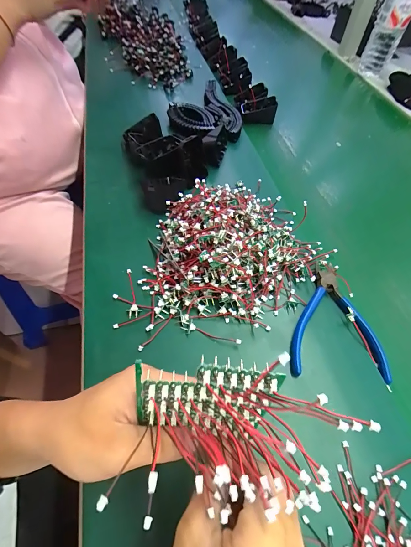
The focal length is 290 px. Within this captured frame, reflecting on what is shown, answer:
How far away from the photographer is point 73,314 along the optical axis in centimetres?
93.5

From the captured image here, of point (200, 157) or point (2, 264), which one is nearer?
point (200, 157)

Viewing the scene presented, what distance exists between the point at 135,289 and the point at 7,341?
819mm

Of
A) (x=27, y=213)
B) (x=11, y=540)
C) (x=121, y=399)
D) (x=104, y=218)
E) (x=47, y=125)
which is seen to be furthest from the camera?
(x=47, y=125)

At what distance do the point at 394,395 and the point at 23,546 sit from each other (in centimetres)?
43.0

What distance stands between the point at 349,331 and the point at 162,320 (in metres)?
0.21

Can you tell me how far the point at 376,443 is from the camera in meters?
0.26

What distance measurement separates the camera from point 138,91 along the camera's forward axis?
0.71 m

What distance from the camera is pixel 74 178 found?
1.987 ft

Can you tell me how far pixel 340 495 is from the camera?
0.24 metres

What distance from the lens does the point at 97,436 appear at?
17.7 centimetres

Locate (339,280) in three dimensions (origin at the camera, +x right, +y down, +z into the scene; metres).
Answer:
(0.161, 0.009, 0.350)

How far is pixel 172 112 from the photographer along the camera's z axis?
0.57 metres

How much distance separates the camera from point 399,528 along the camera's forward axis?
0.743 ft

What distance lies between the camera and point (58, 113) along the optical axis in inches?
22.37

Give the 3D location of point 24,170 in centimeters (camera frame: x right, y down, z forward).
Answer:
(-31.5, -18.0, 50.7)

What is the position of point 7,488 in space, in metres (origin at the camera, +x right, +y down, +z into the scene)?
(-0.231, 0.252, 0.341)

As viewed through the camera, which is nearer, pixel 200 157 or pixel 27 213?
pixel 200 157

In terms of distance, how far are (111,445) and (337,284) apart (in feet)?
0.94

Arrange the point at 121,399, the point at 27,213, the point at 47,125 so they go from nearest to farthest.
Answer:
the point at 121,399
the point at 27,213
the point at 47,125

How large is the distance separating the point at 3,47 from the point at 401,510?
2.363 feet

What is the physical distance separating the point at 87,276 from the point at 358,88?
36.30 inches
